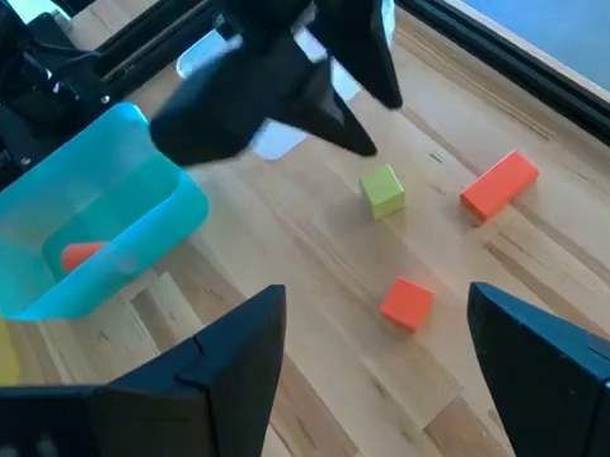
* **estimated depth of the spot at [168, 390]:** 2 inches.
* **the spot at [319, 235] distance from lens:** 15 inches.
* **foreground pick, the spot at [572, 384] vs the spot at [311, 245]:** The spot at [572, 384].
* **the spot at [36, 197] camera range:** 17 inches.
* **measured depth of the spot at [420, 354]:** 12 inches.
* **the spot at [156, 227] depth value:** 15 inches.
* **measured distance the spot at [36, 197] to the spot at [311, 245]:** 11 inches.
